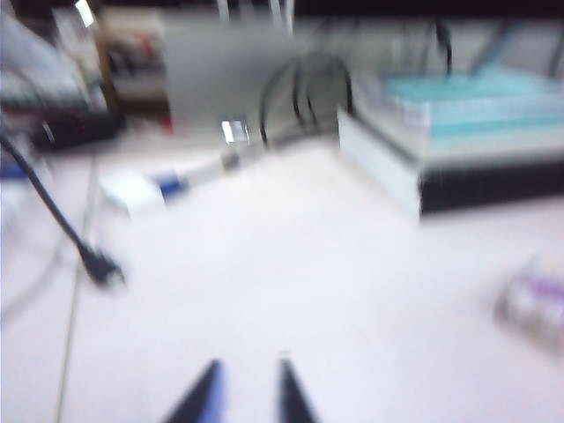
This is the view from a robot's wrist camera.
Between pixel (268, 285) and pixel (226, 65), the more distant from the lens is pixel (226, 65).
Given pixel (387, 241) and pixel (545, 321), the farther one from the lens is pixel (387, 241).
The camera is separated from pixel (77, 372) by 9.9 inches.
